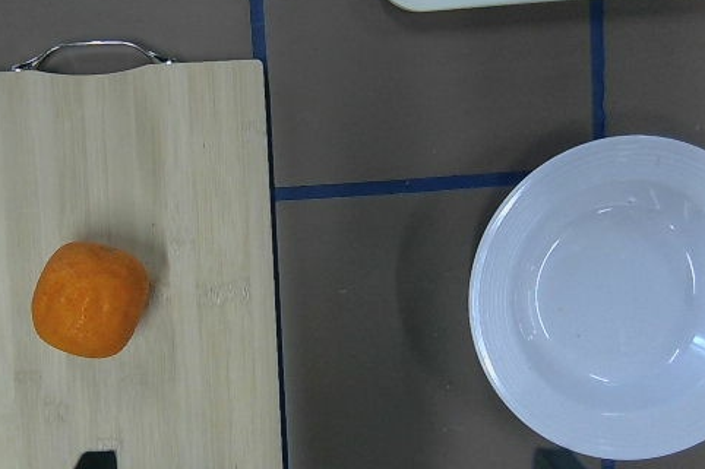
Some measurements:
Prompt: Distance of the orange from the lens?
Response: 0.437 m.

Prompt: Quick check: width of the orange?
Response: 0.070 m.

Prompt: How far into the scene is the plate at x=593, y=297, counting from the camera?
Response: 0.496 m.

